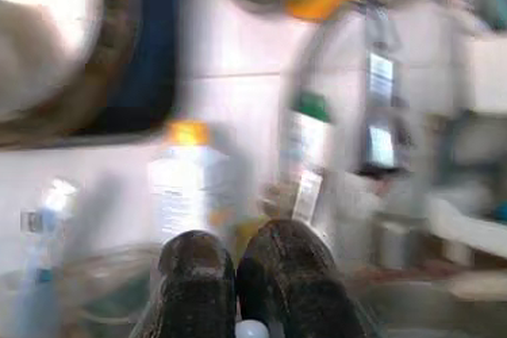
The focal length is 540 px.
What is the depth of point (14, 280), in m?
0.558
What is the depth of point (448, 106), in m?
0.867
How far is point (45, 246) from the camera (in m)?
0.536
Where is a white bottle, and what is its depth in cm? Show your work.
Location: (191, 175)
Edges: (149, 182), (234, 182)
Size in the image = 234 − 149 = 85 px
Real size ≈ 9.6 cm
Depth = focal length × real size ÷ size in the image = 540 × 9.6 ÷ 85 = 61.0 cm
